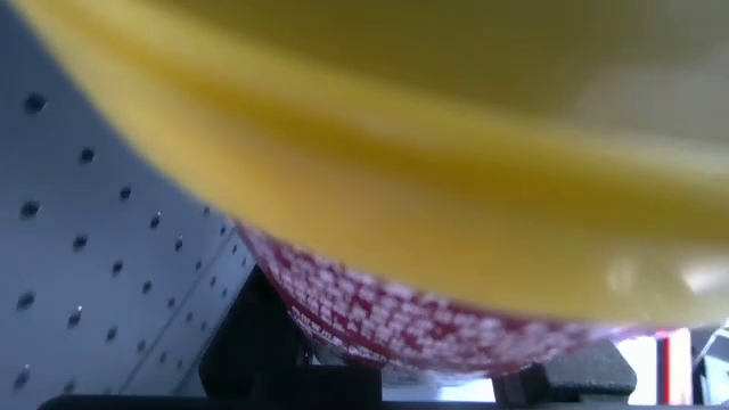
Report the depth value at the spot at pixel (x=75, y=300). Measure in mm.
147
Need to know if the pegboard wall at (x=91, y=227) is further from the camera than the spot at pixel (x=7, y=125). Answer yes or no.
Yes.
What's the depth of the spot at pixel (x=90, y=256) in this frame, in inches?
5.8
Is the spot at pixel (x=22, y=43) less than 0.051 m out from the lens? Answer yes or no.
No.
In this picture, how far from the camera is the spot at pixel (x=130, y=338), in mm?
183
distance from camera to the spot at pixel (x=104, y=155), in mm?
137
